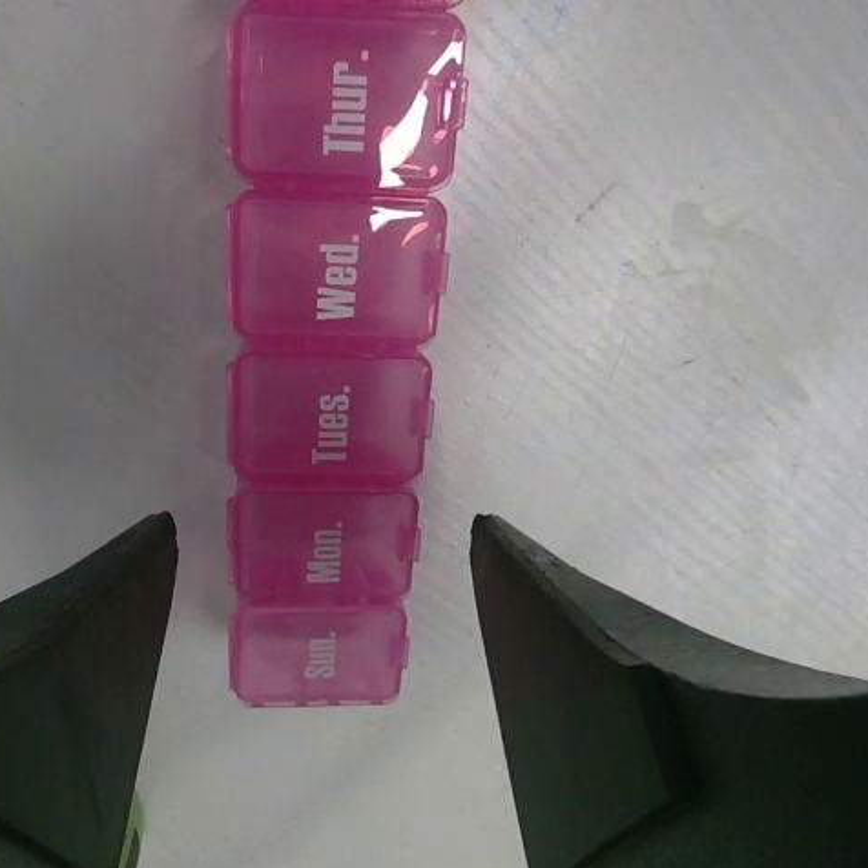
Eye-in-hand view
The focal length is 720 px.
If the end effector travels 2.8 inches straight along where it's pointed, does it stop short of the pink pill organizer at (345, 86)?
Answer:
no
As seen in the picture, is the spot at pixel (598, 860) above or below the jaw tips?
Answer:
below
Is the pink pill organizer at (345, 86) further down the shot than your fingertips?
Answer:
no
